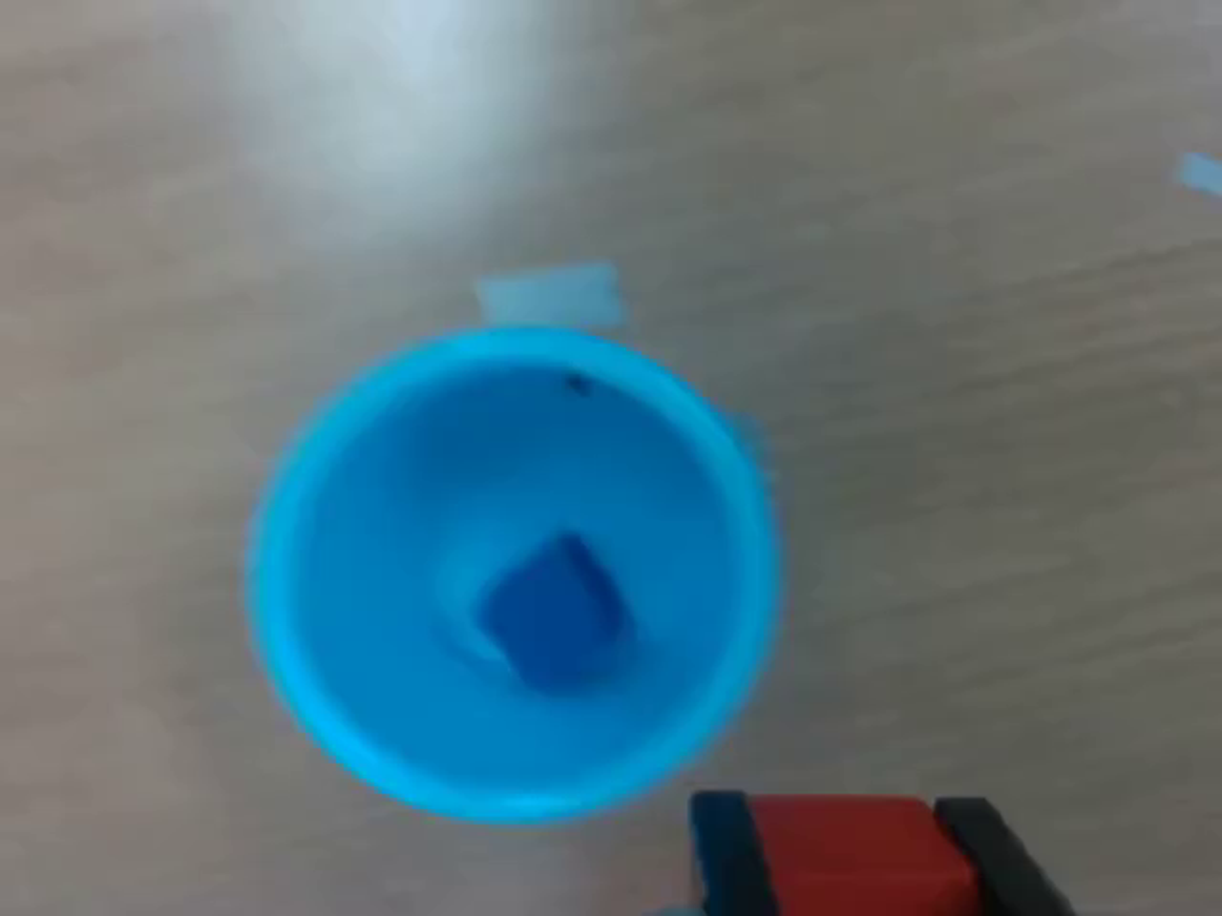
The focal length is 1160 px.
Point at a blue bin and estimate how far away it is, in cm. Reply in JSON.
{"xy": [485, 447], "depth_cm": 28.6}
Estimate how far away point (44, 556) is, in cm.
30.5
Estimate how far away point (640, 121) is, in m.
0.28
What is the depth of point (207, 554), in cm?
30.3
